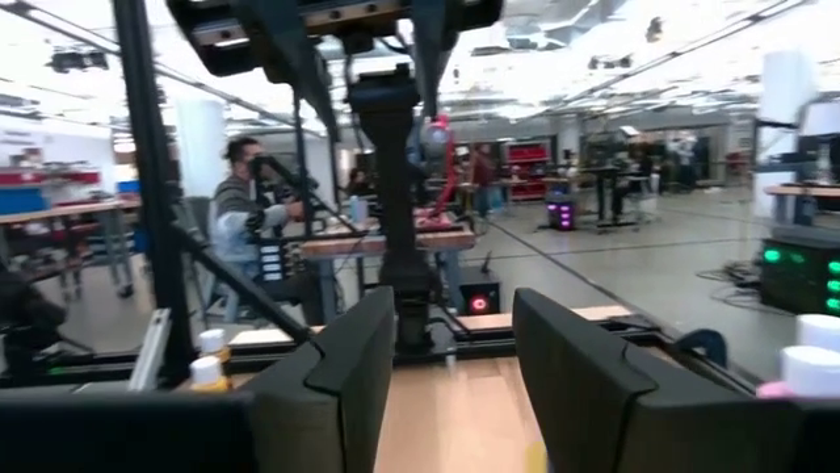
1. State the lateral offset of the white cap seen at (809, 361) with respect to the gripper tips. Give it in centimetres. No need to be exact.
21 cm right.
2. In the approach direction, what's the distance between the fingertips and the white cap seen at (809, 361) in centimetres? No need to be exact.
Approximately 10 cm.
